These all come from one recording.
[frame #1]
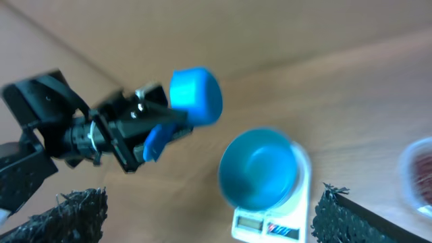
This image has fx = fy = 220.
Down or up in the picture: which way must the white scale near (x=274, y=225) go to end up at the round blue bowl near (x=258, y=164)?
Up
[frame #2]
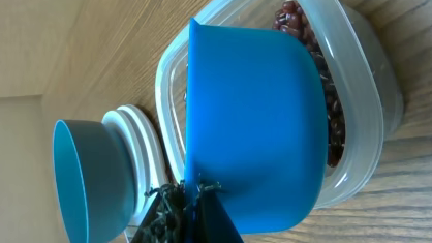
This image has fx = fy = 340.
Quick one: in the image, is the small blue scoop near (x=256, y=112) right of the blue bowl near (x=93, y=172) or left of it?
Right
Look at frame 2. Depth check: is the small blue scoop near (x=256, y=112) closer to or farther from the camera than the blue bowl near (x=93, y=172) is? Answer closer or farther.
Closer
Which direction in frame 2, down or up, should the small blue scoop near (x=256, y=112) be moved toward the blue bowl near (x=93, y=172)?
Down
